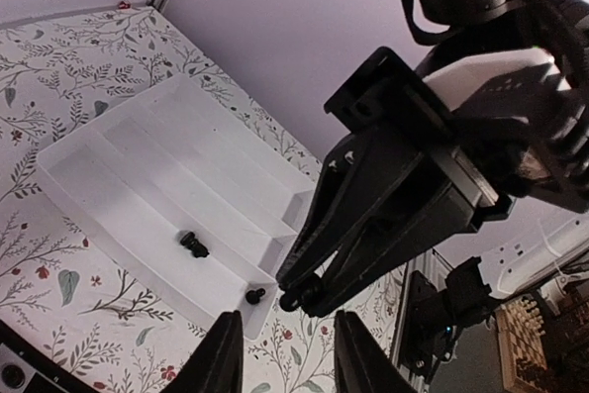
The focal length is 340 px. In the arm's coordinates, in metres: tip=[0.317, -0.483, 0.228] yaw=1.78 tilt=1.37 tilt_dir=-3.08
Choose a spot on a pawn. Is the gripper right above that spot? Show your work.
Pawn: pixel (291, 300)
Going straight down, the gripper lands at: (129, 388)
Error right in the image ≈ 0.017 m
Error up in the image ≈ 0.023 m
Image right, in the arm's axes = (cos(yaw), sin(yaw)) = (cos(1.78), sin(1.78)) = (-0.208, 0.978)
Image up, in the arm's axes = (-sin(yaw), cos(yaw)) = (-0.978, -0.208)
Move = error right × image right + error up × image up = 0.017 × (-0.208, 0.978) + 0.023 × (-0.978, -0.208) = (-0.026, 0.012) m
Goal = tip + move = (0.317, -0.483) + (-0.026, 0.012) = (0.291, -0.471) m
Distance to move = √((-0.026)² + 0.012²) = 0.029 m
Lined up (within 0.02 m)? 0.029 ≥ 0.02, so no
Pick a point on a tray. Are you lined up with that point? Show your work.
Tray: pixel (143, 159)
Going straight down, the gripper lands at: (129, 388)
Error right in the image ≈ -0.055 m (measured parallel to the ground, though from here the point appears right of the landing spot)
Error up in the image ≈ 0.242 m
Image right, in the arm's axes = (cos(yaw), sin(yaw)) = (cos(1.78), sin(1.78)) = (-0.208, 0.978)
Image up, in the arm's axes = (-sin(yaw), cos(yaw)) = (-0.978, -0.208)
Move = error right × image right + error up × image up = -0.055 × (-0.208, 0.978) + 0.242 × (-0.978, -0.208) = (-0.225, -0.104) m
Goal = tip + move = (0.317, -0.483) + (-0.225, -0.104) = (0.092, -0.587) m
Distance to move = √((-0.225)² + (-0.104)²) = 0.248 m
Lined up (within 0.02 m)? 0.248 ≥ 0.02, so no
